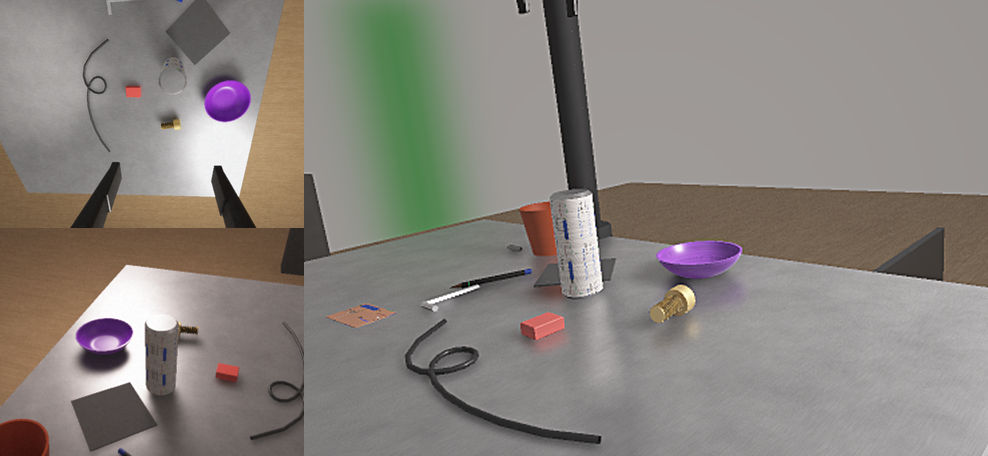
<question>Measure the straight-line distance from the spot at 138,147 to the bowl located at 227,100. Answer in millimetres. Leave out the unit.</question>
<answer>307</answer>
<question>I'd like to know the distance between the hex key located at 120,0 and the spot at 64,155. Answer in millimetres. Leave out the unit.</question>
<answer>512</answer>
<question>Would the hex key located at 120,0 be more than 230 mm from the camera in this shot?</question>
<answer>Yes.</answer>
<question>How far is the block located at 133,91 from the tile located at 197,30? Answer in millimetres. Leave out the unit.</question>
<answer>220</answer>
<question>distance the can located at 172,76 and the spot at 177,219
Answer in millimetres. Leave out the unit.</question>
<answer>2012</answer>
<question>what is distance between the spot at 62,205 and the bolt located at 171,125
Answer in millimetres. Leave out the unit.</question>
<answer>2059</answer>
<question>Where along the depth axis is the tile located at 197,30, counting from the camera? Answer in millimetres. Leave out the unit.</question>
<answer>367</answer>
